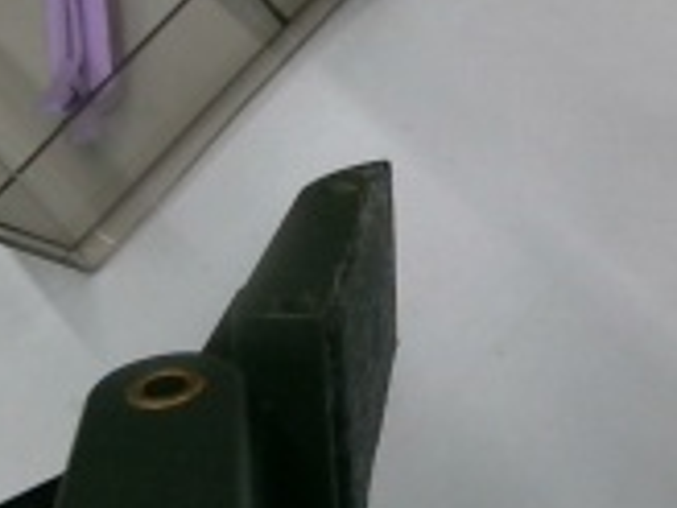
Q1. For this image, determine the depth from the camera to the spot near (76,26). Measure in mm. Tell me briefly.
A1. 204mm.

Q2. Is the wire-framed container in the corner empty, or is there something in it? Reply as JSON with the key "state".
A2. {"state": "not empty"}

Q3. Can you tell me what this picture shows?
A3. A dark gripper finger reaches over a plain pale surface, with part of a thin-framed container holding something purple in the upper left corner.

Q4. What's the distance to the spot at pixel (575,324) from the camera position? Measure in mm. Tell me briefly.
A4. The camera is 158mm from the spot at pixel (575,324).

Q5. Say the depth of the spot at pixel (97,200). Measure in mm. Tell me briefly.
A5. Its depth is about 191mm.

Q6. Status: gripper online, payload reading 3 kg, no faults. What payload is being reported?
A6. 3 kg

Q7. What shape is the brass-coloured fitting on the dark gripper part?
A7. It is a round ring with a hole in the middle.

